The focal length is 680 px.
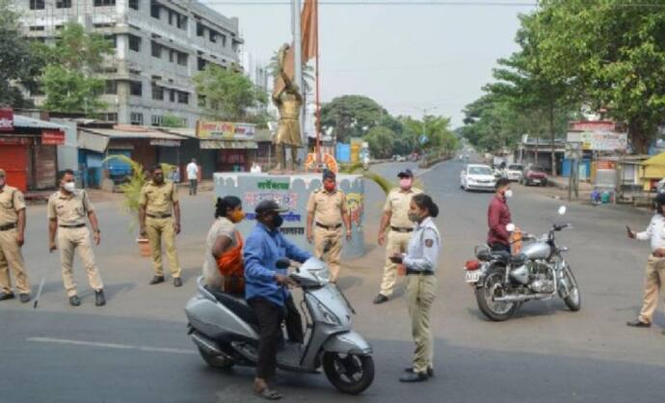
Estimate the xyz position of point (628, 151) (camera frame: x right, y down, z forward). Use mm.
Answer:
(15396, -2579, 35344)

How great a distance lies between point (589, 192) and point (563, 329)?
32.7 metres

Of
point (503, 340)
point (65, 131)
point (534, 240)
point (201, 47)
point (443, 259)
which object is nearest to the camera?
point (503, 340)

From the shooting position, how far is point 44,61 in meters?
40.1

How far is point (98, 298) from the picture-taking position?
8.65m

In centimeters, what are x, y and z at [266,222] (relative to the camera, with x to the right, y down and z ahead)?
(-51, 16, 530)

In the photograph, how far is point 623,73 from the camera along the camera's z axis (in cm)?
1981

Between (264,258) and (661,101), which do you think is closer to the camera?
(264,258)

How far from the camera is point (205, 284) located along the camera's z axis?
5812 millimetres

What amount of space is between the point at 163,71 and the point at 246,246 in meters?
52.4

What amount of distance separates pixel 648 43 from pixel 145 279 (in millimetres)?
15715

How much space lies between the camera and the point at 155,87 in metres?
53.9

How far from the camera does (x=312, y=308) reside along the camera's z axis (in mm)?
5145

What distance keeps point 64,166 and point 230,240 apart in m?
28.1

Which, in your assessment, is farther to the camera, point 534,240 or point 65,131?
point 65,131

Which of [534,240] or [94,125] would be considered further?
[94,125]

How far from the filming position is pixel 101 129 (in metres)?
33.5

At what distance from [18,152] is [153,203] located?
60.8 ft

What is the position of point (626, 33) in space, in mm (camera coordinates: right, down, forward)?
(8737, -4990, 20188)

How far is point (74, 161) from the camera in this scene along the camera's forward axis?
31.4 metres

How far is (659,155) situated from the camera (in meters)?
21.5

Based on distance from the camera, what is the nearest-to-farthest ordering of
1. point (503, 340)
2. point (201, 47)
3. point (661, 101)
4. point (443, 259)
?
point (503, 340) → point (443, 259) → point (661, 101) → point (201, 47)

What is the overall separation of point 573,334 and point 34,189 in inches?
979
